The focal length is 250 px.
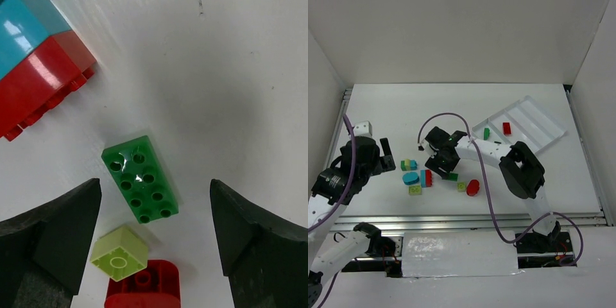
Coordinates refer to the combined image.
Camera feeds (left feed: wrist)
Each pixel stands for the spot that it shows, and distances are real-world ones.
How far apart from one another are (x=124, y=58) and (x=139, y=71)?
0.036 feet

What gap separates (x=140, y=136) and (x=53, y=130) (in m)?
0.06

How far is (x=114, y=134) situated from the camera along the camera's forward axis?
0.531 feet

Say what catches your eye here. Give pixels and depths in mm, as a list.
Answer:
- flat green brick (140, 180): 168 mm
- little lime brick (119, 260): 197 mm
- rounded red brick (142, 292): 198 mm

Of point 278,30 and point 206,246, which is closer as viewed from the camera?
point 278,30

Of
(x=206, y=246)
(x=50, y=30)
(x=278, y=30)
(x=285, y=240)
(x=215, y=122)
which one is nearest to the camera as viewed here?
(x=285, y=240)

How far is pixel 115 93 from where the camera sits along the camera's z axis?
5.85 inches

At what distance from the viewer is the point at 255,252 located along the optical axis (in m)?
0.07

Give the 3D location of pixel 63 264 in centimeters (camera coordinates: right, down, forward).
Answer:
(-3.5, 4.3, 9.8)

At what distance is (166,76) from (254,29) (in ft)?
0.17

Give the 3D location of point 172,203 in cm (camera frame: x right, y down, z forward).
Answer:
(1.3, 3.5, 17.9)

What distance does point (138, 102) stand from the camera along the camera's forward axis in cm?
15.1

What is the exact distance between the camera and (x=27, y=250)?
0.07 m

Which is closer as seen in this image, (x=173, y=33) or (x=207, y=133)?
(x=173, y=33)

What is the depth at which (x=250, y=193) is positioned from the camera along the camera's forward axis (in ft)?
0.60

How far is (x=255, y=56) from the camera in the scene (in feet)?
0.45

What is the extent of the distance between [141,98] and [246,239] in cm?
9.9

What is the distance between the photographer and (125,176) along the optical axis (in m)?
0.16
